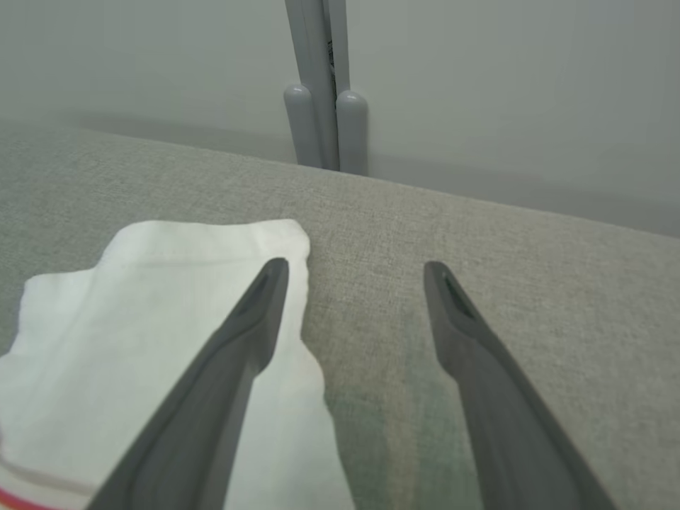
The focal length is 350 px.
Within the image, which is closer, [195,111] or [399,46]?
[399,46]

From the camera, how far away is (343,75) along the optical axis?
1.269 feet

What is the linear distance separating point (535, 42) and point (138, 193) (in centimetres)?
34.7

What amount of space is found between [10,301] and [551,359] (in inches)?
8.85

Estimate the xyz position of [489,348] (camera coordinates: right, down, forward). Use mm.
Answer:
(32, 20, 72)

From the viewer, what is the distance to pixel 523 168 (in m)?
0.417

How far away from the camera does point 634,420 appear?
113 millimetres

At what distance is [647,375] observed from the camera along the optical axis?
12.1 centimetres

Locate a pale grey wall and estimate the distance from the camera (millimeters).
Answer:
(546, 107), 343 millimeters

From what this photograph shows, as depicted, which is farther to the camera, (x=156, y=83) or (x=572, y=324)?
(x=156, y=83)

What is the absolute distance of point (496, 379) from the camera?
67mm

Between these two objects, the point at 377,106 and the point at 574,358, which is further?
the point at 377,106

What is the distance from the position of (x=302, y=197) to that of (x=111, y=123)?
536 mm

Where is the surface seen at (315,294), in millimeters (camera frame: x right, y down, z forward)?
(-10, 17, 148)

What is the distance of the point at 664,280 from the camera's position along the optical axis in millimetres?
149

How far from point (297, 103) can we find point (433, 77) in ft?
0.548

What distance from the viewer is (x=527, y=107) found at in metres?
0.350

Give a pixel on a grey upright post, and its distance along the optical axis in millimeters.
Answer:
[324, 85], 404 millimeters

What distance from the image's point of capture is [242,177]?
19.8 cm
